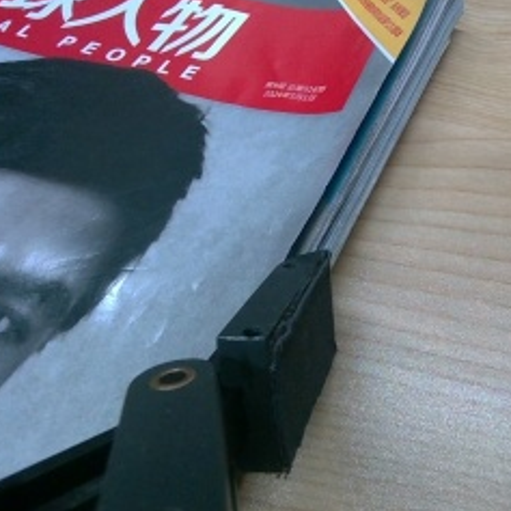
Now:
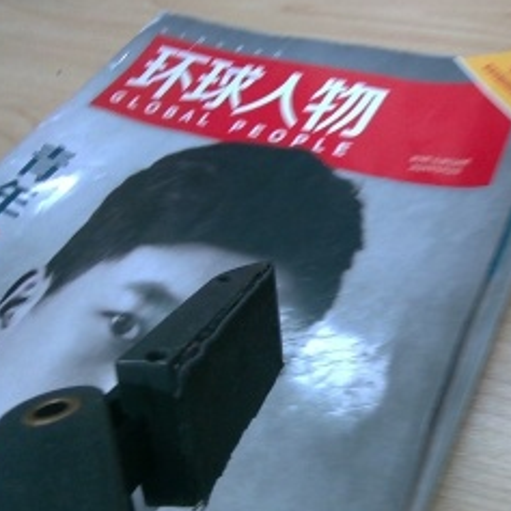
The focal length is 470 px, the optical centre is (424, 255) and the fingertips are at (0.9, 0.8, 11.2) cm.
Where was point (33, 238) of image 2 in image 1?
out of view
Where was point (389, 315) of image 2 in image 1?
[220, 246]
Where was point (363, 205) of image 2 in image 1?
[207, 132]
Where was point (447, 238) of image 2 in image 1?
[292, 165]
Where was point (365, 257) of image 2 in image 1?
[202, 186]
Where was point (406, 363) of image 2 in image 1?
[231, 295]
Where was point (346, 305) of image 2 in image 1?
[174, 236]
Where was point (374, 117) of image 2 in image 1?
[230, 41]
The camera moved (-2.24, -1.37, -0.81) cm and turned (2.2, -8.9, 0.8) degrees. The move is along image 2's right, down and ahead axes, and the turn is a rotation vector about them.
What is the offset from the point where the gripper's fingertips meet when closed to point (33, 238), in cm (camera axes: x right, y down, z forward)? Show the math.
Same point in image 1: out of view, so can't triangulate
Estimated depth ≈ 16.6 cm
Right of the camera ≈ -14.0 cm
Down from the camera ≈ -0.6 cm
From the fingertips = (right, down, depth) - fingertips = (-14.0, -0.6, 16.6) - (0.9, 0.8, 11.2) = (-14.9, -1.4, 5.4) cm
Between the fingers? no
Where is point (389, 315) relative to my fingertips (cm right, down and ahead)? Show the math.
Same point in image 1: (220, 246)
Lens distortion: small
Without the rotation = (220, 246) rotated by (-2.2, 8.9, -0.8) degrees = (302, 266)
Disparity in x = 302 - 389 = -87 px
Pixels from centre = 302 - 424 = -122 px
Depth = (focal length × move right - pixels from centre × move ahead) / disparity = (470 × (-2.24) - (-122) × (-0.81)) / (-87) = (-1052.8 - 98.82) / (-87) = -1151.62 / (-87) = 13.2 cm
Right of the camera = (x - centre x) × depth / focal length = (389 - 424) × 13.2 / 470 = -1.0 cm
Down from the camera = (y - centre y) × depth / focal length = (315 - 255) × 13.2 / 470 = 1.7 cm
From the fingertips = (right, down, depth) - fingertips = (-1.0, 1.7, 13.2) - (0.9, 0.8, 11.2) = (-1.9, 0.9, 2.0) cm
Between the fingers? no
